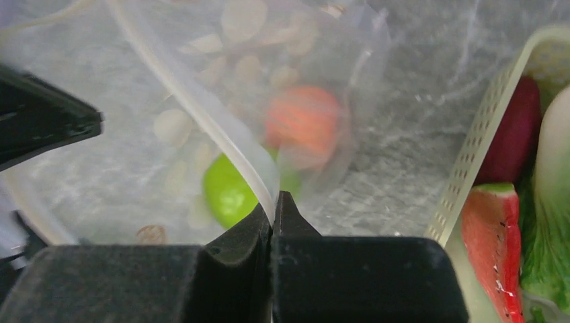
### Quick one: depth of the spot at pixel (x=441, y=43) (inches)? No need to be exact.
About 12 in.

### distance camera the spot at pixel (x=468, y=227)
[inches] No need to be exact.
About 10 in.

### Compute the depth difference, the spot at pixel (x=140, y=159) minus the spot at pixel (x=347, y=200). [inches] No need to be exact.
The spot at pixel (x=140, y=159) is 3 in farther back.

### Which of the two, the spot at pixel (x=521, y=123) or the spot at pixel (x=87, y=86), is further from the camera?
The spot at pixel (x=87, y=86) is the more distant one.

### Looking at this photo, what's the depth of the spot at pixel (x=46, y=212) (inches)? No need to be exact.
The depth is 17 in.

